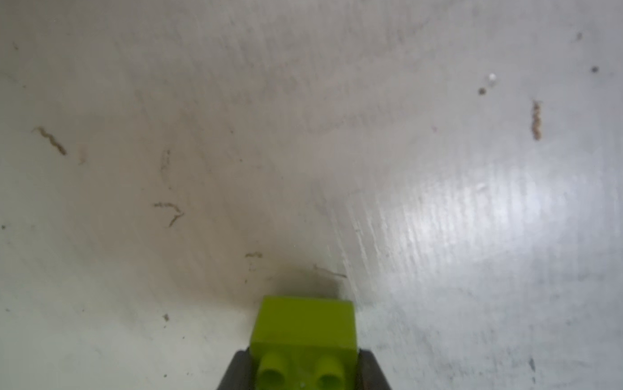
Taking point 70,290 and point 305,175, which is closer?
point 305,175

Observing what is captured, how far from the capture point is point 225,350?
0.396ft

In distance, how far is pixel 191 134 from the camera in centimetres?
9.2

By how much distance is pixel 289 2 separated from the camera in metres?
0.079

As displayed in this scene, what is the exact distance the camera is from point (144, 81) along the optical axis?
88 millimetres

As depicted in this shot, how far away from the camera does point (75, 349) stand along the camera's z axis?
125 millimetres

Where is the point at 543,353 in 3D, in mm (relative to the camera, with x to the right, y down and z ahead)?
(87, 56, 114)

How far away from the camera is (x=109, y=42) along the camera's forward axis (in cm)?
8.5

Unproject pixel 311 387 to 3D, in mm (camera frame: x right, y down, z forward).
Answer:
(0, 54, 89)

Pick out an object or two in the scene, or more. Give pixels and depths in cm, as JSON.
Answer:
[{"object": "table", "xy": [479, 208], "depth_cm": 9.6}]

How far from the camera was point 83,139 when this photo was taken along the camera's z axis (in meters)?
0.094

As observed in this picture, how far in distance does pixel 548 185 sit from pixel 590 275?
0.120ft

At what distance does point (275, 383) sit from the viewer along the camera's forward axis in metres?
0.087

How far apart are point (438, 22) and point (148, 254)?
0.115 metres

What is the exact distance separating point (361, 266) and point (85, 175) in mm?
98

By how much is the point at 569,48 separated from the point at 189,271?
0.132 m

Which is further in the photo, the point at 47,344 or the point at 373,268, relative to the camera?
the point at 47,344
